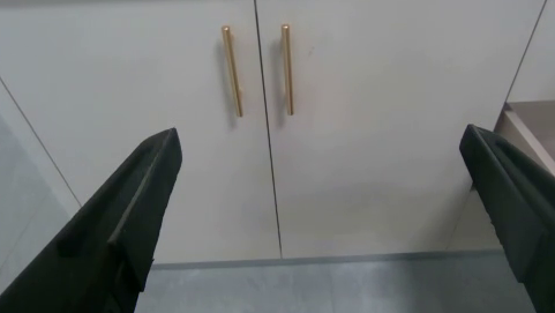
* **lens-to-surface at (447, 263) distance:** 978 millimetres
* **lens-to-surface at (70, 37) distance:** 537 millimetres
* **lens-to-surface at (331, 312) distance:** 919 millimetres
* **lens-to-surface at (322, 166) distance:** 719 millimetres
